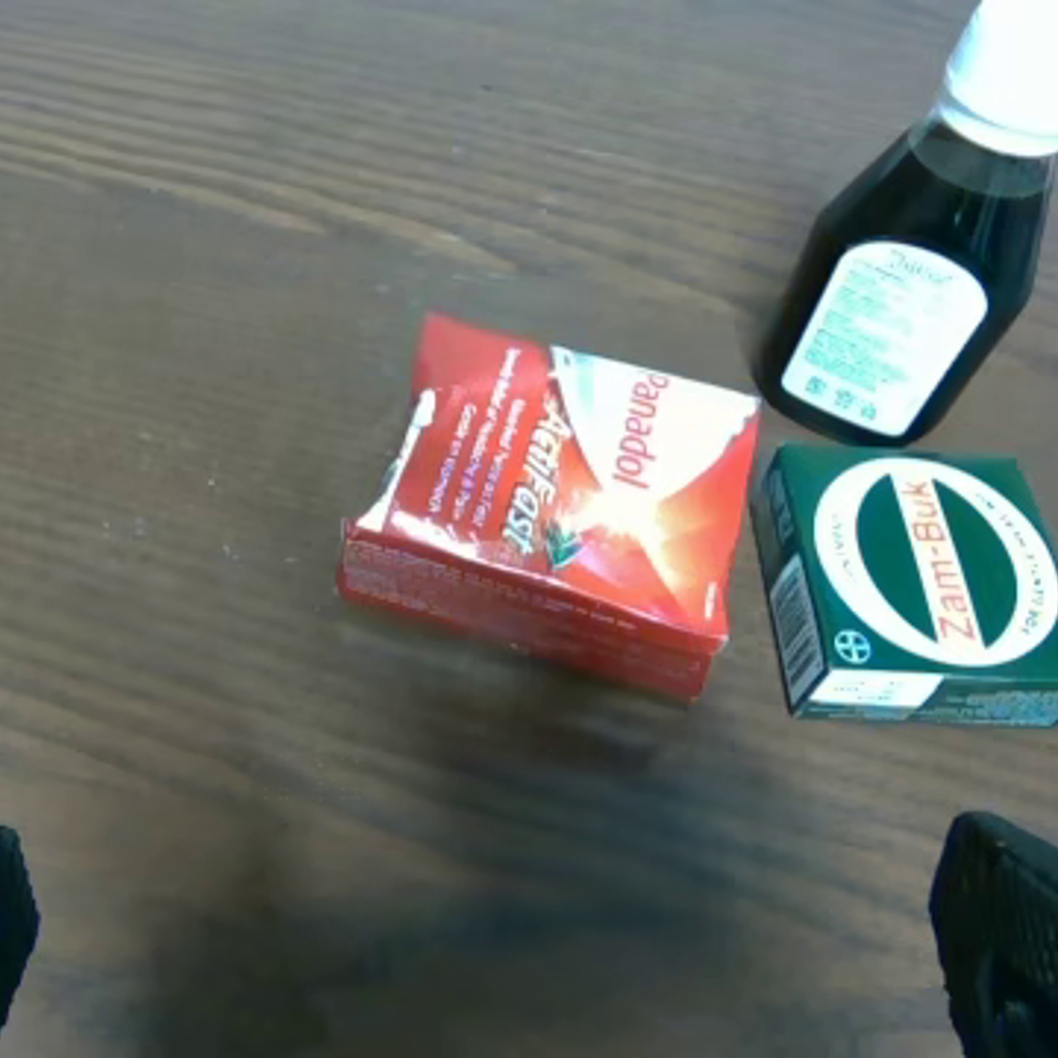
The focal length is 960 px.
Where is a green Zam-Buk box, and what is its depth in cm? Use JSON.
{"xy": [927, 606], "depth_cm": 21.0}
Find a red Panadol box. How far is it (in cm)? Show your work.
Location: (548, 533)
Edges: (397, 457), (734, 552)
Span in pixels = √((734 − 397)² + (552 − 457)²) = 350 px
Actual span ≈ 7.7 cm
Depth = focal length × actual span / span in pixels = 960 × 7.7 / 350 = 21.1 cm
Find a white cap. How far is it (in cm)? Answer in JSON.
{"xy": [1044, 48], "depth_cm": 18.6}
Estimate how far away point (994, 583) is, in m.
0.21
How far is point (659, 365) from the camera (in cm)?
27.9
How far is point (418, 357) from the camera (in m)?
0.23
